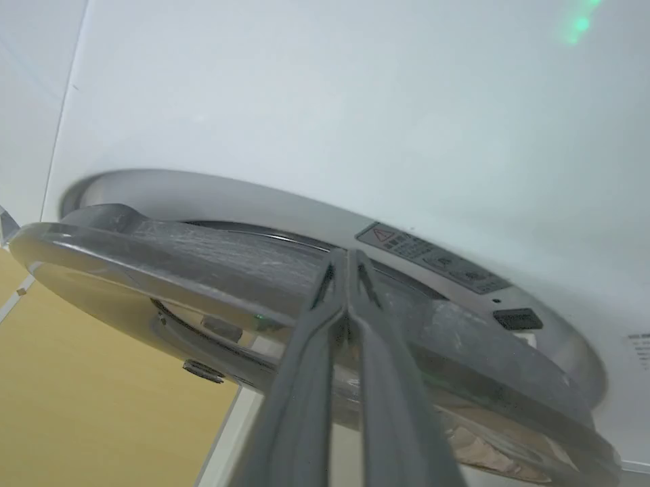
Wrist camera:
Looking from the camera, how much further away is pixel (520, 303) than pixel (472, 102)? The gap is 0.063 meters.
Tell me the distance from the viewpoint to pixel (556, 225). I'd say 0.105 meters.
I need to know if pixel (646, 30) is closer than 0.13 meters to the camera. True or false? True.
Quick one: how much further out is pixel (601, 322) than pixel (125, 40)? 0.029 meters.
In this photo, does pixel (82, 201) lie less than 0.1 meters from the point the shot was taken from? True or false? False.
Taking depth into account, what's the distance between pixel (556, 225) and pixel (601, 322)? Approximately 0.071 meters.
